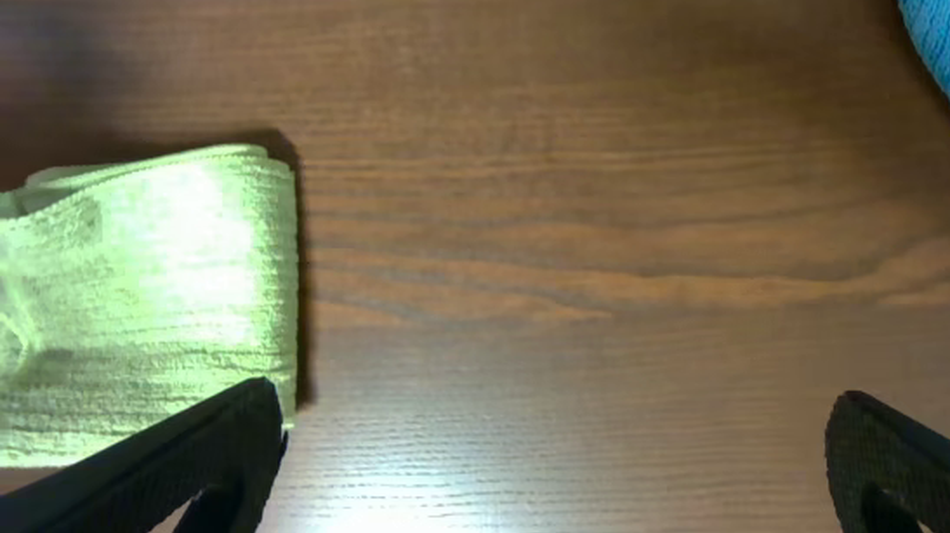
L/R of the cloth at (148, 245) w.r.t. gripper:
Left
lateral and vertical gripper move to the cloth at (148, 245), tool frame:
206 mm left / 57 mm down
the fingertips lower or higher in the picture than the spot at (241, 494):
Higher
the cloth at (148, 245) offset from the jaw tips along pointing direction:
181 mm
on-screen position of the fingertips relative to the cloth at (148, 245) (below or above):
Below
